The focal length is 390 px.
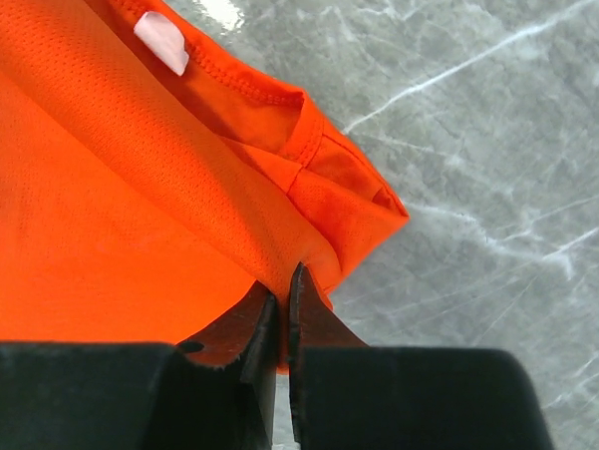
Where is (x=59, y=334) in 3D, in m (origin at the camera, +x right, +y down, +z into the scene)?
(-0.125, 0.057, 0.202)

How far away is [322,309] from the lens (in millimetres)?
99

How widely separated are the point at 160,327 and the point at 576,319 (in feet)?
0.79

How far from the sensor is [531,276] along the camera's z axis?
22.3 cm

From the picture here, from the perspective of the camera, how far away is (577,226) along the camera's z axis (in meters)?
0.21

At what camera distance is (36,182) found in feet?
0.56

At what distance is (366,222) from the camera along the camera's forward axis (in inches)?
7.32

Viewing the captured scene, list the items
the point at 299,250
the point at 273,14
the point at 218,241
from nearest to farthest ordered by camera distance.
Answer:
the point at 218,241 < the point at 299,250 < the point at 273,14

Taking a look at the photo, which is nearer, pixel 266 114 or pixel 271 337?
pixel 271 337

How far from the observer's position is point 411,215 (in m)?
0.21

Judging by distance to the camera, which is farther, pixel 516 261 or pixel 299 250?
pixel 516 261

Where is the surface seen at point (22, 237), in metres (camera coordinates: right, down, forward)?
(-0.128, 0.006, 0.180)

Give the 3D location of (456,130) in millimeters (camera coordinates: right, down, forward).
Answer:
(78, -47, 194)

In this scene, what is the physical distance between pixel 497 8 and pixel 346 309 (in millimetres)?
167

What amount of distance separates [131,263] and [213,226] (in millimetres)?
85

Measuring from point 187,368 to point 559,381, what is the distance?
29.0 centimetres

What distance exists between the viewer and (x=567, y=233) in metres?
0.22

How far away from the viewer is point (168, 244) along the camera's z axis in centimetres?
18.2

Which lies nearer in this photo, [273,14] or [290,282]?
[290,282]

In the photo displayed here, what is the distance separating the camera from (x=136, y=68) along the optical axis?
4.84 inches

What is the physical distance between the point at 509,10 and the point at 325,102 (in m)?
0.09

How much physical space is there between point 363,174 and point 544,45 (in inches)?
4.14

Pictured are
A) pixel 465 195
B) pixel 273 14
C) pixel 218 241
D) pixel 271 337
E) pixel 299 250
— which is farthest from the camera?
pixel 465 195
